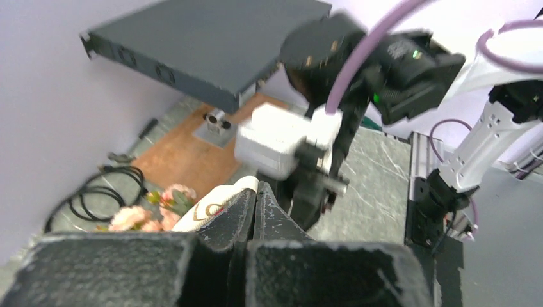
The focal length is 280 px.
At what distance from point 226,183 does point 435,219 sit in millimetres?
494

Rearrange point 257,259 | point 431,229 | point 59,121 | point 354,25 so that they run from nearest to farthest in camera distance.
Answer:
point 257,259 → point 354,25 → point 59,121 → point 431,229

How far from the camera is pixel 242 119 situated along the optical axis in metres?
0.809

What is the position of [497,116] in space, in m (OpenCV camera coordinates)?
(0.345, -0.060, 0.415)

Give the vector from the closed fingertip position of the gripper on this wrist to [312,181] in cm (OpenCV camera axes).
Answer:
(4.0, 0.4, 8.0)

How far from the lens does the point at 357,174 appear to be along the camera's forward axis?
0.731m

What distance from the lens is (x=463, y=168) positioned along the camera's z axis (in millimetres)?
507

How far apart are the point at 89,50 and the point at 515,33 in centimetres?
59.5

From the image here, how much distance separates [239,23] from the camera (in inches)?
21.29

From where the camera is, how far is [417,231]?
2.049ft

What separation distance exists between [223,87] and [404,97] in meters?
0.246

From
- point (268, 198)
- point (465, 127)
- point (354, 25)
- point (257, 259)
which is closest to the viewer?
point (257, 259)

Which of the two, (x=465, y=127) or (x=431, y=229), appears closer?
(x=431, y=229)

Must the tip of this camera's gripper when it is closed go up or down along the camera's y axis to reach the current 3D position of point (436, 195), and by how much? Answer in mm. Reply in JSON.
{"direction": "down", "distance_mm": 69}

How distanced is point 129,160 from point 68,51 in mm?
271

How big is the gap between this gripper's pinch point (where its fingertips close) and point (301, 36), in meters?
0.146

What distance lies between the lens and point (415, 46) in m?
0.262

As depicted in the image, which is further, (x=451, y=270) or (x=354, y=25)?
(x=451, y=270)

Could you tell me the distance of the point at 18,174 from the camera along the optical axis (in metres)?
0.483

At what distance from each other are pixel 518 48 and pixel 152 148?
2.312 feet

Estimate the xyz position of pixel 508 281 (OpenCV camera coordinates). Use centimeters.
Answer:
(49.8, 26.6, 57.4)

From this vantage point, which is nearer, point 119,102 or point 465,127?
point 119,102

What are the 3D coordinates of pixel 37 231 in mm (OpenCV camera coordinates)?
(-468, 152, 547)

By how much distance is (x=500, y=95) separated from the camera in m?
0.405

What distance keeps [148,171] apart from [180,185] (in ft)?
0.421

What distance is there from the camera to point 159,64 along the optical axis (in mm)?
428

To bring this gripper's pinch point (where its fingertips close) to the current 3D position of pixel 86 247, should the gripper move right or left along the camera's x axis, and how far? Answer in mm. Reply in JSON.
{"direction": "left", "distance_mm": 16}
